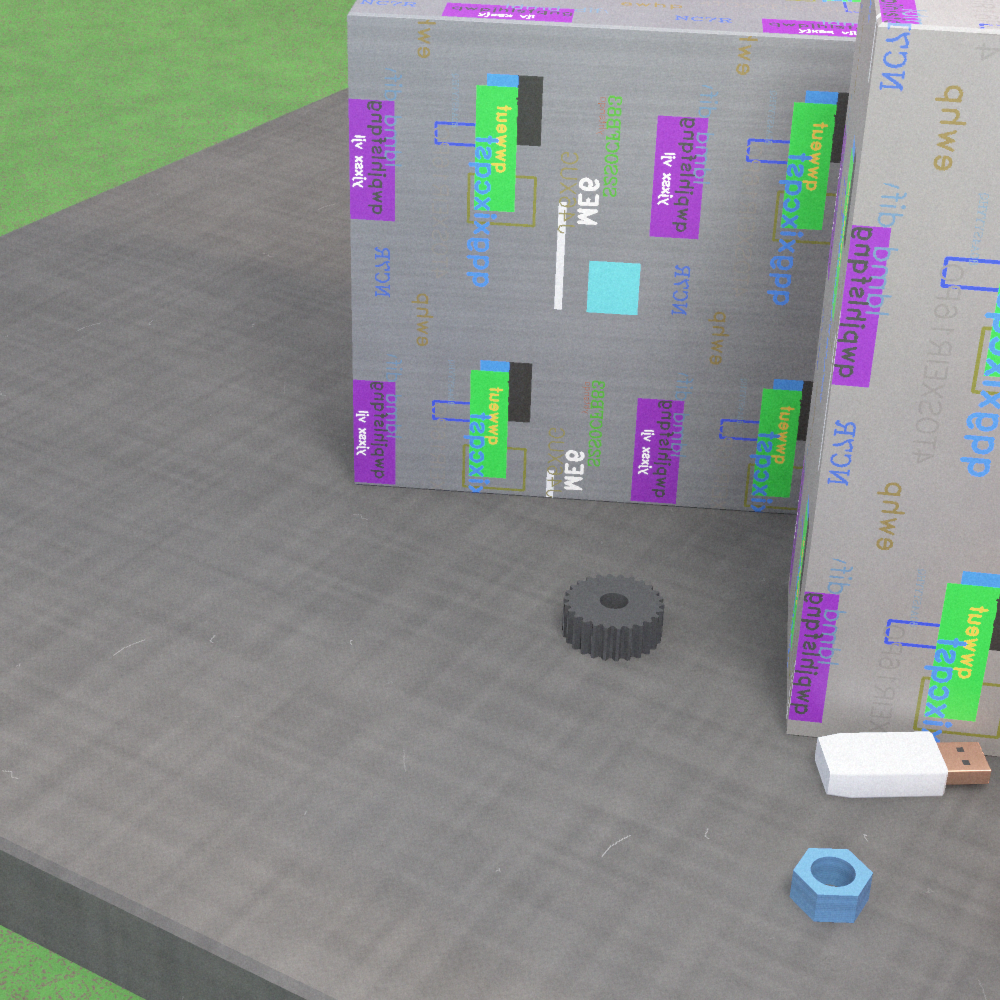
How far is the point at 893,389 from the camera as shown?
43.1cm

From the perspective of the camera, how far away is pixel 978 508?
443 millimetres

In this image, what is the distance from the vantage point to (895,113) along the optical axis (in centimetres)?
39.9

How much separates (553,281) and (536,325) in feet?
0.051

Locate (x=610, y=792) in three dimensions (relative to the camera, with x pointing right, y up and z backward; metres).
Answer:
(0.028, -0.074, -0.462)

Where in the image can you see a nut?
(834,873)

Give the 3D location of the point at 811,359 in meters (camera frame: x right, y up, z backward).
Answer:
(0.094, 0.043, -0.557)

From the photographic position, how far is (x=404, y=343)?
567mm

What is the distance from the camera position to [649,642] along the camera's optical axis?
20.20 inches

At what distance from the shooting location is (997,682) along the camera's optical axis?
46.6 cm

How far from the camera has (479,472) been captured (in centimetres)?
58.7

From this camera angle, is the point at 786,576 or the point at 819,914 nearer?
the point at 819,914

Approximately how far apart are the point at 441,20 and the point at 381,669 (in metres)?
0.182

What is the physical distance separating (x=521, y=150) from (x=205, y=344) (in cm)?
19.5

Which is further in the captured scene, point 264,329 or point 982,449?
point 264,329

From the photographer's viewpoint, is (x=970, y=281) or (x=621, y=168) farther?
(x=621, y=168)

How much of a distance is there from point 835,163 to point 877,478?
0.123m

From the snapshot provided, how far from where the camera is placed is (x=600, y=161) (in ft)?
1.745
